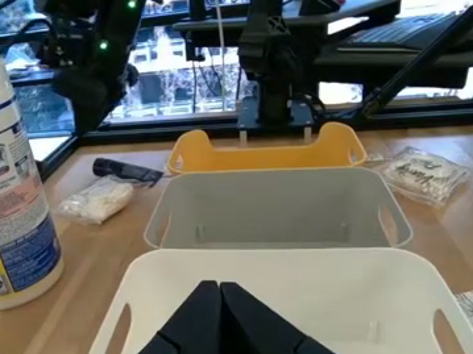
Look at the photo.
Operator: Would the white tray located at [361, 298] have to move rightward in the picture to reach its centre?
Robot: no
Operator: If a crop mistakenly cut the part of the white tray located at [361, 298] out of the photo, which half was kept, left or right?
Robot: left
